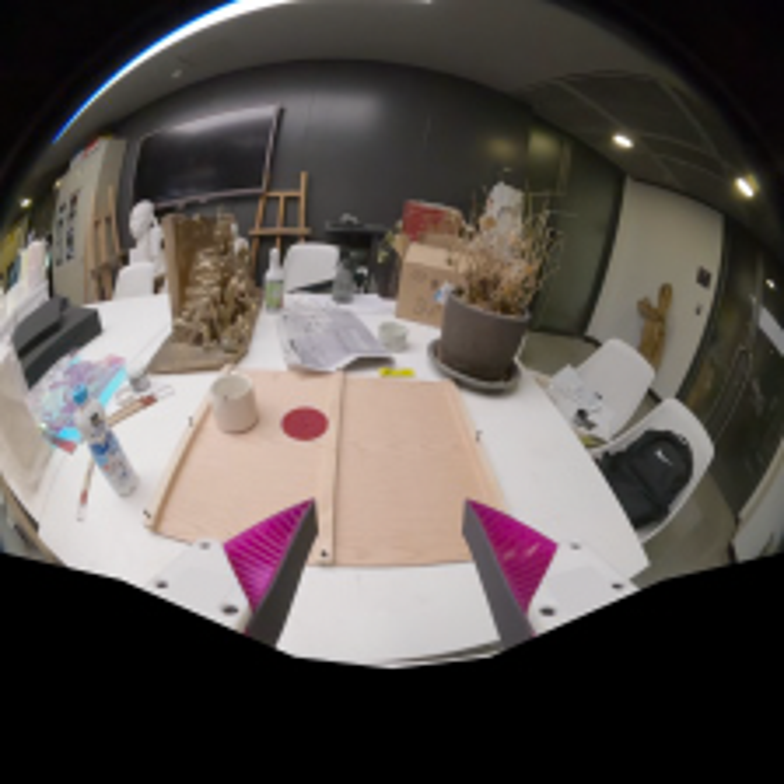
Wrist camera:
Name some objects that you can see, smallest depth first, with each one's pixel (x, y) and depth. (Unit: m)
1. white ceramic cup: [232, 400], 0.475 m
2. wooden board: [397, 467], 0.518 m
3. red circle: [306, 425], 0.567 m
4. brown relief sculpture: [215, 295], 0.644 m
5. gray plant pot: [481, 344], 0.714 m
6. newspaper: [313, 337], 0.851 m
7. white ceramic cup: [390, 334], 0.900 m
8. cardboard box: [425, 267], 0.966 m
9. white chair: [614, 372], 1.242 m
10. white chair: [306, 264], 1.760 m

